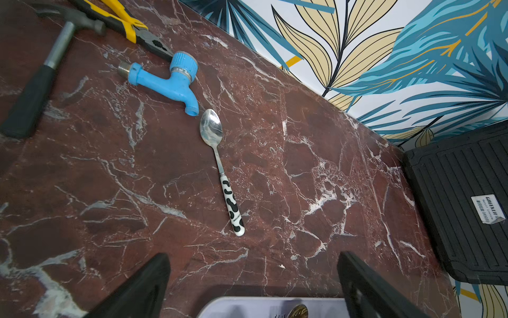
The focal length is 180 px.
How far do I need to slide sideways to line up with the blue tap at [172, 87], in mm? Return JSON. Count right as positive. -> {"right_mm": -117}
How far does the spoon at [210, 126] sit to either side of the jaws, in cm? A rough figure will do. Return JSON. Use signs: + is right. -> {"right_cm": -6}
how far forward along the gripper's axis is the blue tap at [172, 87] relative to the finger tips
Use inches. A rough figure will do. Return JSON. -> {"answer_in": 8}
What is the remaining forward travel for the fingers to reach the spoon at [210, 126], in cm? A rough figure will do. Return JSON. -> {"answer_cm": 20}
